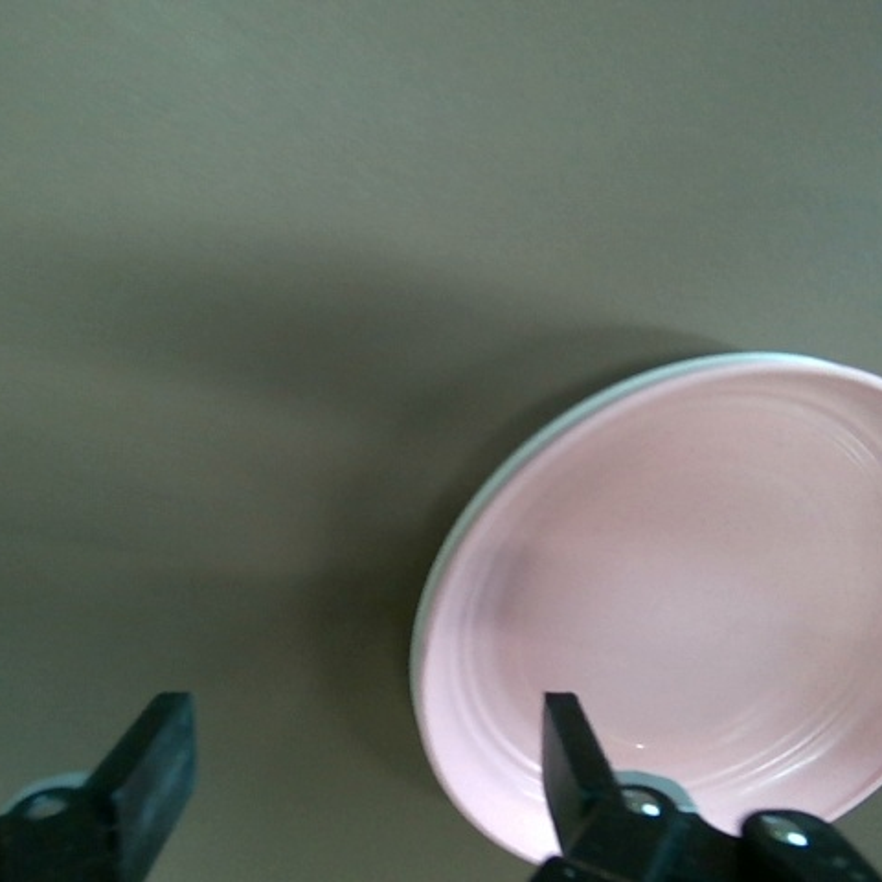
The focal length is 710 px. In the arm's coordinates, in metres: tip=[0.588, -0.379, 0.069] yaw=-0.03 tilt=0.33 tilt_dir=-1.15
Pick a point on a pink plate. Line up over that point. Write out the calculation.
Pink plate: at (717, 587)
Spot straight below the gripper: (344, 551)
Gap right in the image ≈ 0.129 m
Gap up in the image ≈ -0.022 m
Image right, in the arm's axes = (cos(yaw), sin(yaw)) = (cos(-0.03), sin(-0.03)) = (1.000, -0.030)
Image up, in the arm's axes = (-sin(yaw), cos(yaw)) = (0.030, 1.000)
Move = gap right × image right + gap up × image up = 0.129 × (1.000, -0.030) + (-0.022) × (0.030, 1.000) = (0.128, -0.026) m
New position = tip + move = (0.588, -0.379) + (0.128, -0.026) = (0.716, -0.405) m
Length of the move = √(0.128² + (-0.026)²) = 0.131 m
Lined up to begin with (within 0.02 m)? 0.131 ≥ 0.02, so no
